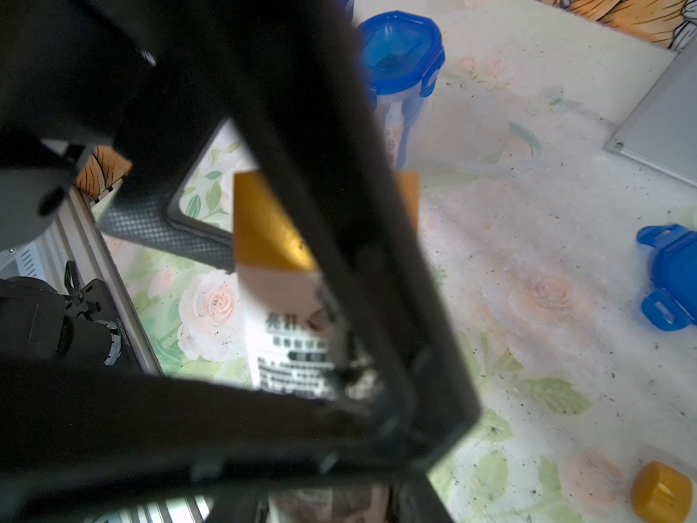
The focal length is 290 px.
Q: Compare the depth of pixel (605, 223) and pixel (627, 456); which is closer to the camera? Tell me briefly.
A: Between pixel (605, 223) and pixel (627, 456), the one more in the foreground is pixel (627, 456).
Q: Of the two, pixel (194, 234) and pixel (662, 64), which is closest to the camera? Tell me briefly.
A: Of pixel (194, 234) and pixel (662, 64), the one in front from the camera's view is pixel (194, 234).
Q: What distance separates pixel (614, 369) from the camera? Give it in inches. Tell me briefly.
A: Measured from the camera, pixel (614, 369) is 11.0 inches away.
Q: Checking: how far is pixel (194, 234) from pixel (184, 295)? Give it in inches. Tell me briefly.
A: The direct distance between pixel (194, 234) and pixel (184, 295) works out to 12.6 inches.
